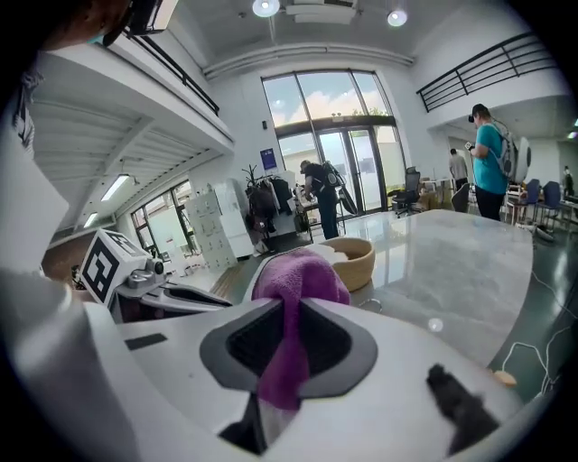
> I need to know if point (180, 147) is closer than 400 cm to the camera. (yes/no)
Yes
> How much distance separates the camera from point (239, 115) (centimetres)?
Roughly 263.3 cm.
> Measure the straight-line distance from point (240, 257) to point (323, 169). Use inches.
roughly 99.9 in
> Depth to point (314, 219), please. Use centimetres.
Maybe 263.5 cm.
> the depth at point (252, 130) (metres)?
Around 2.754 m.
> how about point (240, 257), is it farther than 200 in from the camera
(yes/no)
No
